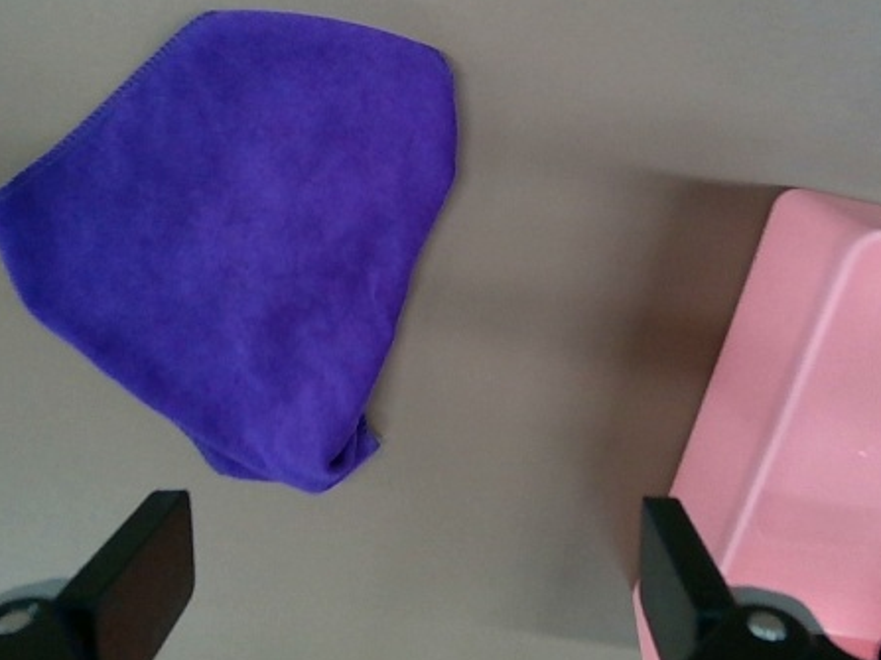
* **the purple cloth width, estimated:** 21.4 centimeters
